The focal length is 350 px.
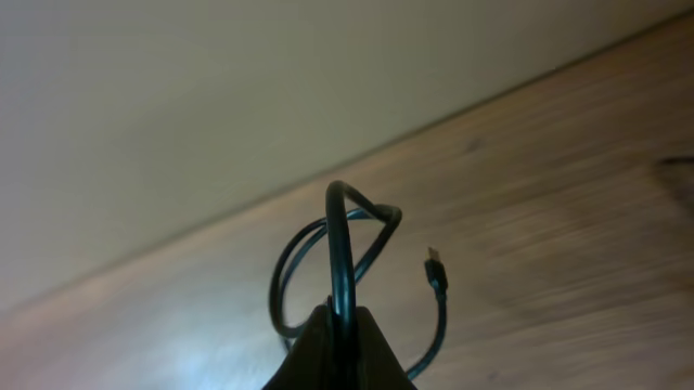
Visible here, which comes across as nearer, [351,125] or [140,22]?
[140,22]

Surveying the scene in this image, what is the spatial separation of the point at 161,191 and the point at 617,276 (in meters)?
0.482

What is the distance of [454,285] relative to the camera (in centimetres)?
36.0

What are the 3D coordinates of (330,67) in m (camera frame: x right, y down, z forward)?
(-0.012, -0.118, 0.326)

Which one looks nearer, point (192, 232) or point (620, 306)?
point (620, 306)

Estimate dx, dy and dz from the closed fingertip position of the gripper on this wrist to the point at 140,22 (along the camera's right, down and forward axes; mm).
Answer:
(-143, -156, 150)

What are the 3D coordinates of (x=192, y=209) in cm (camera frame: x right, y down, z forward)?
(-20.1, 2.0, 46.7)

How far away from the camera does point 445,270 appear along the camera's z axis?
0.369 meters

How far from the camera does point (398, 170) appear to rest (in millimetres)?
429

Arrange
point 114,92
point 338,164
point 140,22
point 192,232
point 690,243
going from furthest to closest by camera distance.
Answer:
point 192,232
point 338,164
point 690,243
point 114,92
point 140,22

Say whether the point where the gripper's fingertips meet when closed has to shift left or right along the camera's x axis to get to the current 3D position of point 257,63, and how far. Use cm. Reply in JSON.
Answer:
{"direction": "left", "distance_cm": 7.3}

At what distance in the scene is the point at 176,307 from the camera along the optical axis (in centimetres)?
46.4

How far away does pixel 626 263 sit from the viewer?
0.318 metres

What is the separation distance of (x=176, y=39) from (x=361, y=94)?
0.178 metres

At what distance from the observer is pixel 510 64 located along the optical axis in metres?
0.386

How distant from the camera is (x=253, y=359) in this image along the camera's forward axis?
0.403 meters

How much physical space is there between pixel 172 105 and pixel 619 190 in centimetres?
43.2

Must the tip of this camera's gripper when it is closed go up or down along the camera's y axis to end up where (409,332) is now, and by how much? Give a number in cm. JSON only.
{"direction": "down", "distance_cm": 10.6}

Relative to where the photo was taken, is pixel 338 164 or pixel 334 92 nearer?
pixel 334 92

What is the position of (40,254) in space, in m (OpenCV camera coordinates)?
(-0.399, 0.079, 0.459)

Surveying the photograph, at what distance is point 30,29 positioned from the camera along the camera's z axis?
0.231m

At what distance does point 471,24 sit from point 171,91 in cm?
27.6

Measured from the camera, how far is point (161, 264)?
1.637 ft

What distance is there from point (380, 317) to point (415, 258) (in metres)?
0.074

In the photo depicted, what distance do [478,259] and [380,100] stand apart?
0.198 meters

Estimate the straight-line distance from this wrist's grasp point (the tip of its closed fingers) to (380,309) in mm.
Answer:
298

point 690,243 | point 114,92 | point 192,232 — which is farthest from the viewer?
point 192,232
